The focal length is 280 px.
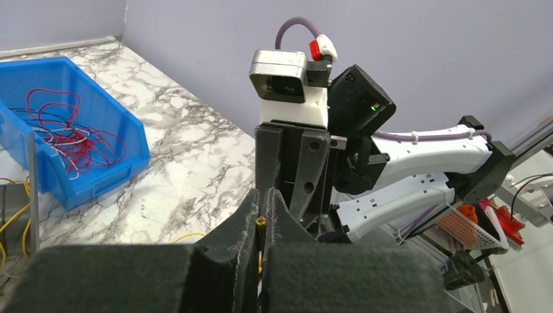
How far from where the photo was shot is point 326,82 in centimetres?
22.5

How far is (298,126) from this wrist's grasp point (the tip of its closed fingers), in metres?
0.110

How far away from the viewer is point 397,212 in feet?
1.598

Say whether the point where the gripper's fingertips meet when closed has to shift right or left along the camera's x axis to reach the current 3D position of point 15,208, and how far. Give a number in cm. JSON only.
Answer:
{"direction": "left", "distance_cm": 26.6}

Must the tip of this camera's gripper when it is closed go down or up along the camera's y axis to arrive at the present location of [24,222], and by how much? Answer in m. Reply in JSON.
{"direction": "down", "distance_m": 0.047}

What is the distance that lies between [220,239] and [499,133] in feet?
2.481

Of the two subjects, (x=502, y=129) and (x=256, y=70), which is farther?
(x=502, y=129)

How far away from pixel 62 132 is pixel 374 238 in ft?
2.486

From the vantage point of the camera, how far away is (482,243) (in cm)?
93.0

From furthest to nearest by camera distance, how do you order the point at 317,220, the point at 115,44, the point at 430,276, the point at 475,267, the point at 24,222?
1. the point at 115,44
2. the point at 475,267
3. the point at 24,222
4. the point at 317,220
5. the point at 430,276

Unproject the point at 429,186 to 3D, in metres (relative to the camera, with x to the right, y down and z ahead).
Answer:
(0.254, 0.045, 0.474)

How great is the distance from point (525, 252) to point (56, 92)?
3.209 metres

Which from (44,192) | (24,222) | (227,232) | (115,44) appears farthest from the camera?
(115,44)

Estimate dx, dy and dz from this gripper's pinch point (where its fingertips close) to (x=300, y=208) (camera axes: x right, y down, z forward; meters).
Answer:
(0.024, 0.019, 0.070)

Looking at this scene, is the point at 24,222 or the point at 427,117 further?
the point at 427,117

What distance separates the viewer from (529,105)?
0.582 metres

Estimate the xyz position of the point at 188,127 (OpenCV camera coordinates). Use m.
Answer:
(-0.231, -0.082, 0.717)

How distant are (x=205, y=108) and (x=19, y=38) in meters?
0.426

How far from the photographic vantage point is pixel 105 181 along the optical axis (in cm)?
46.3

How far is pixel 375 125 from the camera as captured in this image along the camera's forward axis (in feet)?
1.030

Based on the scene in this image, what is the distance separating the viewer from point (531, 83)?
1.848 ft

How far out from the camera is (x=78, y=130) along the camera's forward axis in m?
0.517

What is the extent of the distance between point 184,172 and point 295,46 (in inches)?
15.91

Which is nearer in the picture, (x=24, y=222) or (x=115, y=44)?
(x=24, y=222)

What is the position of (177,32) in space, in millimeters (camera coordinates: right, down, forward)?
(-292, -363, 801)

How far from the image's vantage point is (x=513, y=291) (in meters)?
2.249

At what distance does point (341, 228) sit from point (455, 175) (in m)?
0.207
